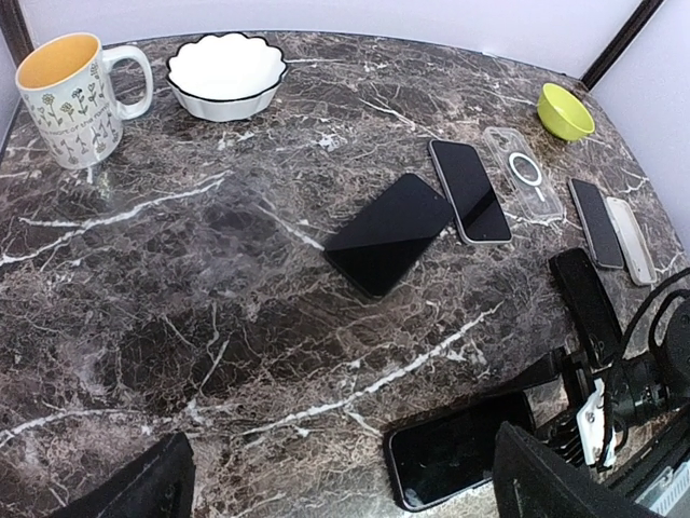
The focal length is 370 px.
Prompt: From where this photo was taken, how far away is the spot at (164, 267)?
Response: Roughly 30 centimeters from the viewpoint.

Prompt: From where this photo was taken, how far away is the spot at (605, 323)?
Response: Roughly 38 centimeters from the viewpoint.

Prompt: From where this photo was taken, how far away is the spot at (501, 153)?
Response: Roughly 46 centimeters from the viewpoint.

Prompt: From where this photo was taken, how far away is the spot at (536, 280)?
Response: Roughly 38 centimeters from the viewpoint.

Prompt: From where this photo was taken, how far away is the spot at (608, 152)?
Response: Roughly 57 centimeters from the viewpoint.

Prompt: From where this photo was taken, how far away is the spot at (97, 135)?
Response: Roughly 29 centimeters from the viewpoint.

